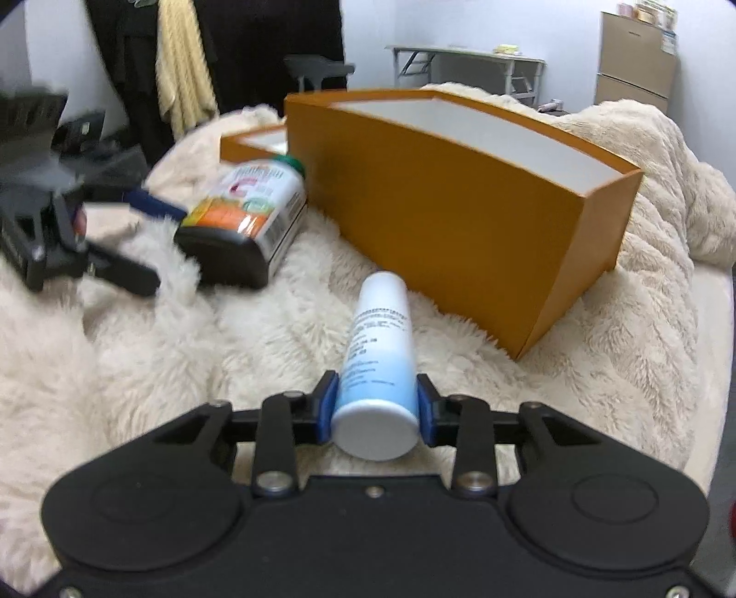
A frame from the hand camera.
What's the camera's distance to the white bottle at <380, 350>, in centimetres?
12.9 centimetres
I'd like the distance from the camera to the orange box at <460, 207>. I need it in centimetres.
18.7 centimetres
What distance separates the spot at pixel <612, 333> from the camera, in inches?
9.5 inches
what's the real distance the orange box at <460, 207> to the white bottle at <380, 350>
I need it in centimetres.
10.4 centimetres
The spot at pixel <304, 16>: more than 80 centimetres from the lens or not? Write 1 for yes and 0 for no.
1
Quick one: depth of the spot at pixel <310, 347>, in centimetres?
17.9 centimetres
